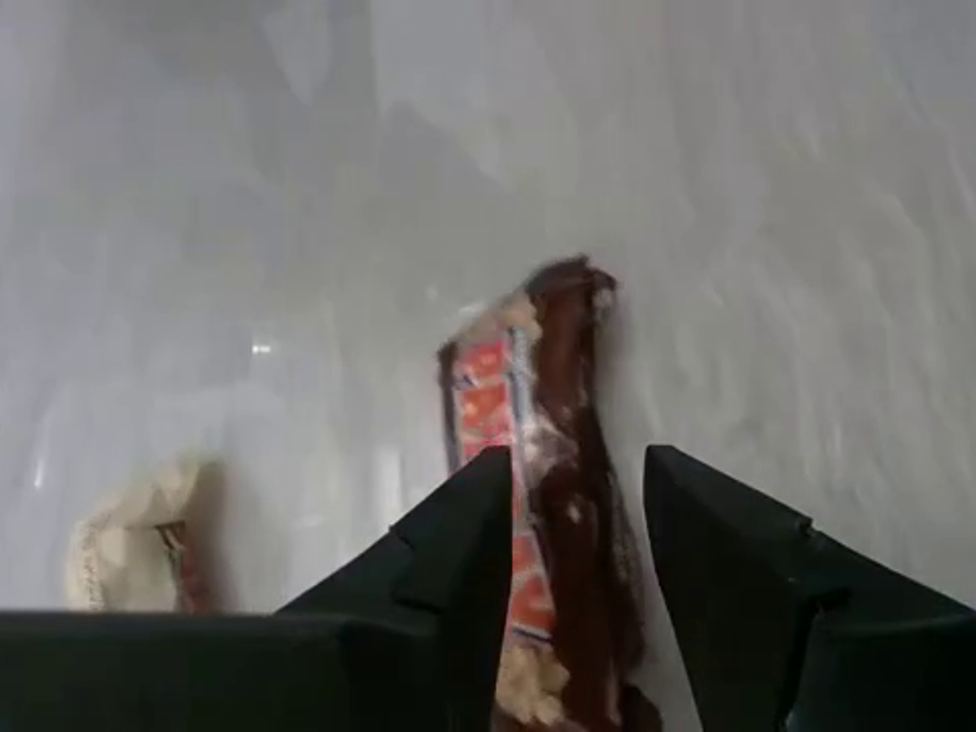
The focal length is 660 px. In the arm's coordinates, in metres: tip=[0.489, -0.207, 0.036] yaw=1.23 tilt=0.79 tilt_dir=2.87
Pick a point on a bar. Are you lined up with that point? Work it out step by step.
Bar: at (558, 436)
Spot straight below the gripper: (578, 533)
Gap right in the picture ≈ -0.005 m
Gap up in the picture ≈ 0.022 m
Picture right, in the arm's axes = (cos(yaw), sin(yaw)) = (cos(1.23), sin(1.23)) = (0.334, 0.942)
Picture up, in the arm's axes = (-sin(yaw), cos(yaw)) = (-0.942, 0.334)
Move = gap right × picture right + gap up × picture up = -0.005 × (0.334, 0.942) + 0.022 × (-0.942, 0.334) = (-0.022, 0.003) m
Goal = tip + move = (0.489, -0.207) + (-0.022, 0.003) = (0.467, -0.204) m
Length of the move = √((-0.022)² + 0.003²) = 0.022 m
Lined up (within 0.02 m)? 0.022 ≥ 0.02, so no
